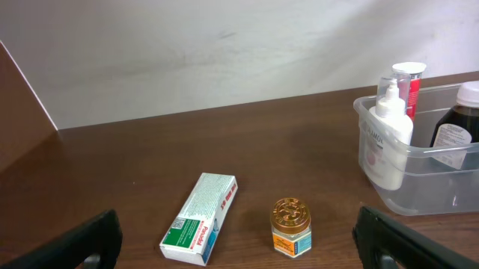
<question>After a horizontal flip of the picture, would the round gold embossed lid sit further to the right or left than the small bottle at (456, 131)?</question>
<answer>Right.</answer>
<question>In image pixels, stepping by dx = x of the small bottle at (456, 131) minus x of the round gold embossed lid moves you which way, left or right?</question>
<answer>Right.</answer>
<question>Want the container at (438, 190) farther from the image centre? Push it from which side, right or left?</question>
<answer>Left.</answer>
